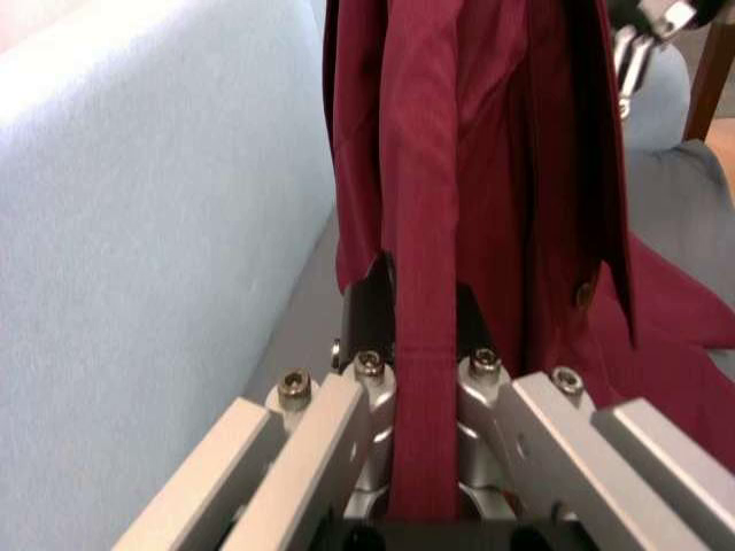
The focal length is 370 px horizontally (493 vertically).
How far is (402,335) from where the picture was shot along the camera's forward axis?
9.5 centimetres

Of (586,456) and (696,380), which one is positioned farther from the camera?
(696,380)

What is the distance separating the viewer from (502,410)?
8.6cm

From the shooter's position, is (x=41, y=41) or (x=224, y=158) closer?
(x=41, y=41)

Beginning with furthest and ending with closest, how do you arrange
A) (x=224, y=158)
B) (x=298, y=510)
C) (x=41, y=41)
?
(x=224, y=158) → (x=41, y=41) → (x=298, y=510)

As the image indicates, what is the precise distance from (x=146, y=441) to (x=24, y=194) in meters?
0.23

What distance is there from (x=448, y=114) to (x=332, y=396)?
6.6cm

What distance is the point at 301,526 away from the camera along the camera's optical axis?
6.1 cm

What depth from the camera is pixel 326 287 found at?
0.65 meters

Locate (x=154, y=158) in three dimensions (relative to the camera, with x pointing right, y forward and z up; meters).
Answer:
(-0.238, 0.419, 0.100)

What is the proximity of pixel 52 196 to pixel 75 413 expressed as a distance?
0.15 meters

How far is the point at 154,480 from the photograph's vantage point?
43.5cm

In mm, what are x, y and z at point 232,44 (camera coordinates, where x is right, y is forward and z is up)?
(-183, 513, 241)

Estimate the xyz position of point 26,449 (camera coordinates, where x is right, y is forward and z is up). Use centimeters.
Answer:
(-29.1, 31.8, -11.1)

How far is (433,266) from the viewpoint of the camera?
3.85 inches

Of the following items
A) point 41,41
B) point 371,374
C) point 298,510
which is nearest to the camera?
point 298,510

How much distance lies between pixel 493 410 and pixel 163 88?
46.7cm

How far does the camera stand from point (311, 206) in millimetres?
691

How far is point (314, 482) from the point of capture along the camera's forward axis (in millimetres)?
65

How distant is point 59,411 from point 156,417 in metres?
0.11

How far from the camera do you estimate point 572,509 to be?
6.7 cm

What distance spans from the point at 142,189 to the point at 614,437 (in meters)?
0.46
